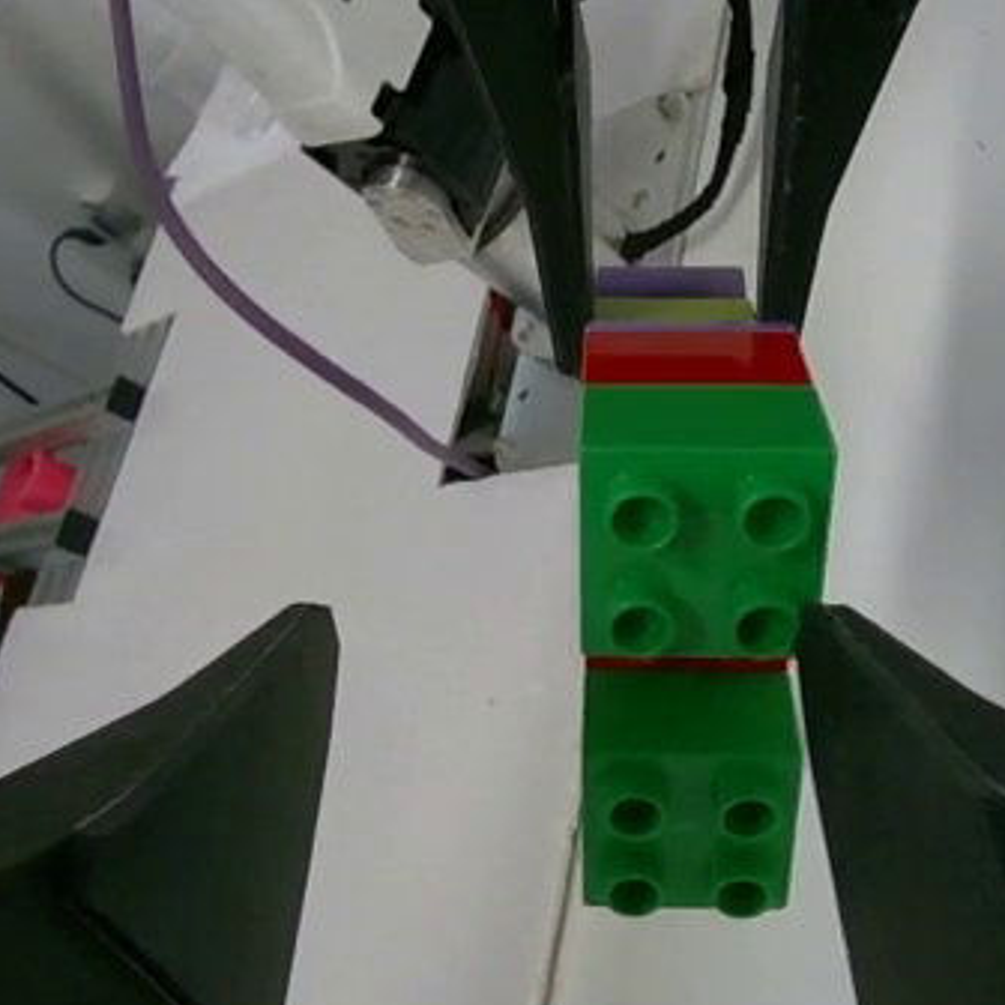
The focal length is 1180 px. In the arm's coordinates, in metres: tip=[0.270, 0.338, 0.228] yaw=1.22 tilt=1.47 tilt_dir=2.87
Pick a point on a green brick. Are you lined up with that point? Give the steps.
Green brick: pixel (701, 480)
Going straight down, the gripper lands at: (625, 667)
Error right in the image ≈ 0.021 m
Error up in the image ≈ 0.016 m
Image right, in the arm's axes = (cos(yaw), sin(yaw)) = (cos(1.22), sin(1.22)) = (0.344, 0.939)
Image up, in the arm's axes = (-sin(yaw), cos(yaw)) = (-0.939, 0.344)
Move = error right * image right + error up * image up = 0.021 * (0.344, 0.939) + 0.016 * (-0.939, 0.344) = (-0.008, 0.025) m
Goal = tip + move = (0.270, 0.338) + (-0.008, 0.025) = (0.262, 0.363) m
Length of the move = sqrt((-0.008)^2 + 0.025^2) = 0.026 m
Lined up (within 0.02 m)? 0.026 >= 0.02, so no
